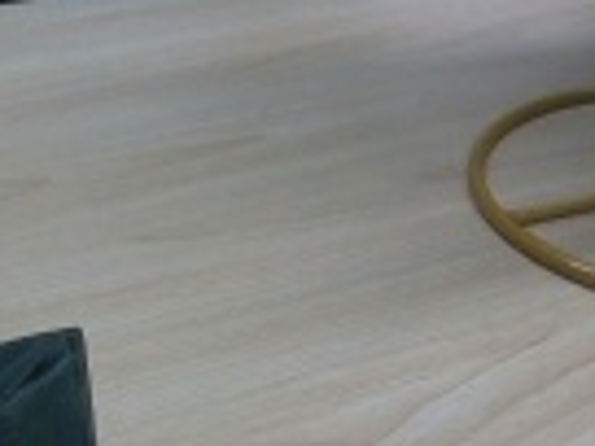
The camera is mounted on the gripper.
Prompt: which one closer to camera, the spot at pixel (391, 80) or the spot at pixel (461, 321)?
Response: spot at pixel (461, 321)

Prompt: So how far is the spot at pixel (94, 54) from the spot at pixel (391, 80)? I need it in centimeters. Digits only.
Response: 12.8

Prompt: What's the depth of the spot at pixel (514, 203) in this frame? I need it in centimeters. Digits only.
Response: 29.5

Prompt: Estimate how far from the lens the spot at pixel (242, 72) is. I need it in centimeters. Digits only.
Response: 40.6

Prompt: Guess how far the spot at pixel (94, 54) is from the lens. I need it in centimeters. Digits only.
Response: 42.9

Prompt: what is distance of the spot at pixel (321, 378) to the camera
I need it in centimeters. Digits only.
Response: 22.6

Prompt: So how far away from us is the spot at pixel (185, 111) in this picture? I need it in centimeters. Digits only.
Response: 37.2

